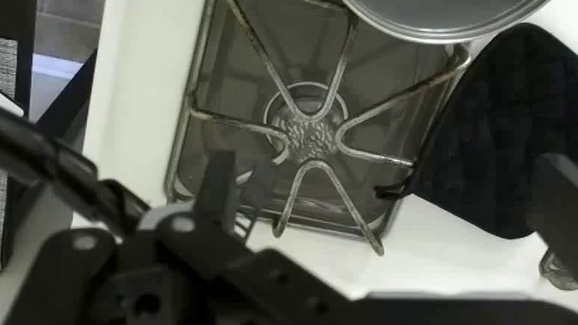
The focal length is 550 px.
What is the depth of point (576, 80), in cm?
46.6
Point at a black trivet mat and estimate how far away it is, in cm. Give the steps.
Location: (514, 127)
Edge pixels: (467, 221), (576, 54)
Apparent size = sqrt((576 - 467)^2 + (221 - 54)^2) = 199 px
True size ≈ 17.2 cm
Depth = focal length * true size / apparent size = 550 * 17.2 / 199 = 47.5 cm
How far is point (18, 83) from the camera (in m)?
0.618
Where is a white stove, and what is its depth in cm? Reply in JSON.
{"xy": [156, 30], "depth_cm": 43.3}
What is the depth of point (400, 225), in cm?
53.3
